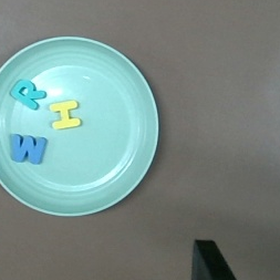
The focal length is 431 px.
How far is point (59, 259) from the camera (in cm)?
50.3
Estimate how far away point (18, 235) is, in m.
0.505
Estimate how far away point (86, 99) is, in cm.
49.8
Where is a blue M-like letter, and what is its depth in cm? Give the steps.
Location: (27, 149)
Edges: (11, 147), (44, 151)
Size in the image = √((44 − 11)² + (151 − 147)²) = 33 px
True size ≈ 3.8 cm
Depth = focal length × true size ÷ size in the image = 431 × 3.8 ÷ 33 = 49.6 cm
